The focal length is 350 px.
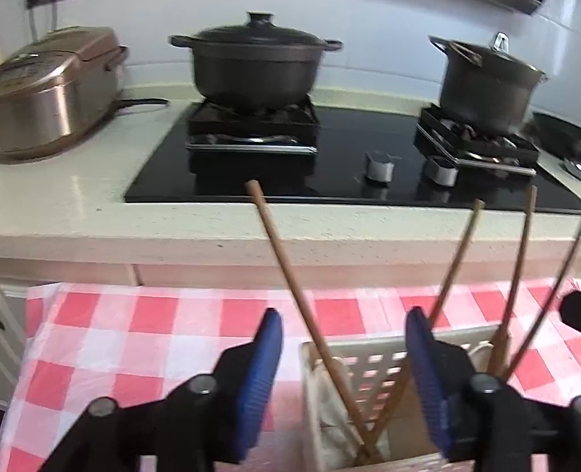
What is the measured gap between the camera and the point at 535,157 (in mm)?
573

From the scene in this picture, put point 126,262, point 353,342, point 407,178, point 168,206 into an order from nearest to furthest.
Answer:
point 353,342
point 126,262
point 168,206
point 407,178

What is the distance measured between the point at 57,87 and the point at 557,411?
2.297 ft

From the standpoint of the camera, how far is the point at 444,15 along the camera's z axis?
0.73 metres

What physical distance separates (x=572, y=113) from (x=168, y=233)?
1287 millimetres

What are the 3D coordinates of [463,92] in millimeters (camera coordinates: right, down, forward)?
(316, -271, 563)

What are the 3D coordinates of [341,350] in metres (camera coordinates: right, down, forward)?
(0.030, 0.070, 0.207)

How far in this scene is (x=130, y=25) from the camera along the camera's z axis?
2.356 feet

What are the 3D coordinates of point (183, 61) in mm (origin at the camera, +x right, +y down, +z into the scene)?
(-287, -436, 794)

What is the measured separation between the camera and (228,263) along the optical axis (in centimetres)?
39.1

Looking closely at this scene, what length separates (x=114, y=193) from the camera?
17.20 inches

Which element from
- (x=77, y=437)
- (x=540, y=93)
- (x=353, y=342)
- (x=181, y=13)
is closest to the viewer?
(x=77, y=437)

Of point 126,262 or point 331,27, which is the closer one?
point 126,262

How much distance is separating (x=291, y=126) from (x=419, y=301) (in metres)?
0.33

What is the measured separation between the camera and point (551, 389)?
1.006 ft

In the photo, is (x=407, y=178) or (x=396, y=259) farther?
(x=407, y=178)

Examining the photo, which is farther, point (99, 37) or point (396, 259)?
point (99, 37)

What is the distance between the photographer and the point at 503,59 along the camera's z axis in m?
0.47

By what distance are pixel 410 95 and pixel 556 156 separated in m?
0.46

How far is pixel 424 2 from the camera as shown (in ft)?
2.35

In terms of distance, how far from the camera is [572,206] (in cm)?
49.4

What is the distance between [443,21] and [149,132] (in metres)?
0.77

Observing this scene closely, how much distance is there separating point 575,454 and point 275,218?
1.231ft
